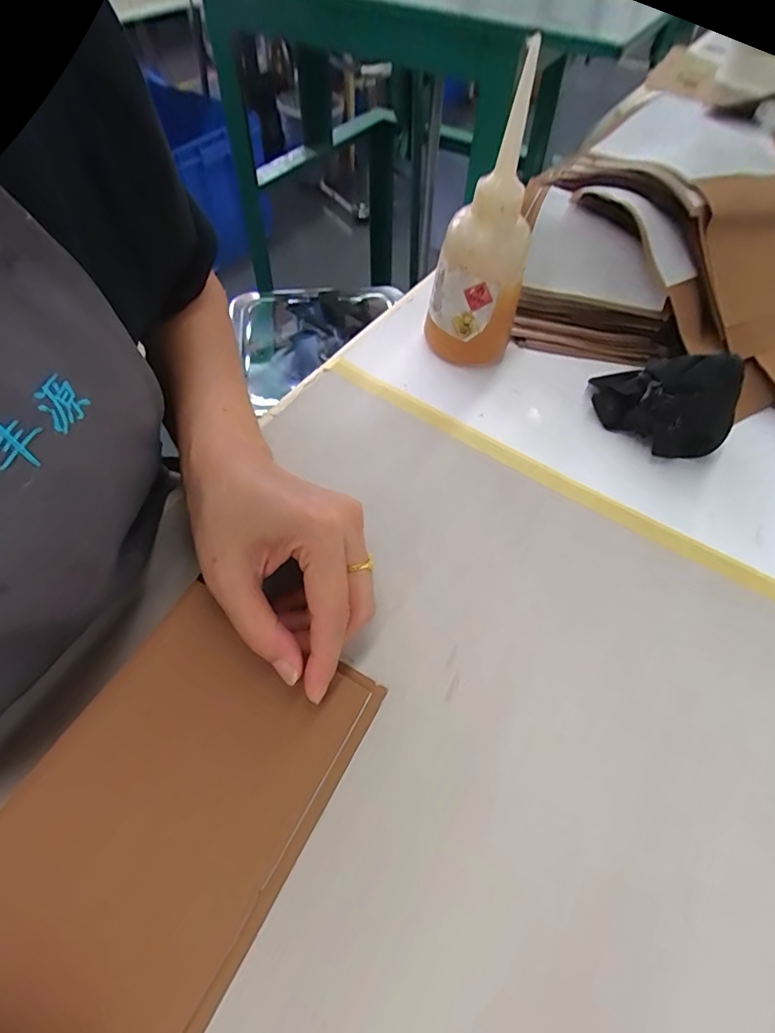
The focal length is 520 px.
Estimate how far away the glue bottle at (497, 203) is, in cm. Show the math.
Opposite edges: (535, 33), (461, 366)
Real size: about 22.7 cm
Size in the image = sqrt((535 - 461)^2 + (366 - 33)^2) = 341 px
Depth = focal length * real size / size in the image = 520 * 22.7 / 341 = 34.6 cm
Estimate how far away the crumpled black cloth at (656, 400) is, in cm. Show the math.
Opposite edges: (590, 399), (741, 393)
Real size: about 9.9 cm
Size in the image = sqrt((741 - 590)^2 + (399 - 393)^2) = 151 px
Depth = focal length * real size / size in the image = 520 * 9.9 / 151 = 34.1 cm
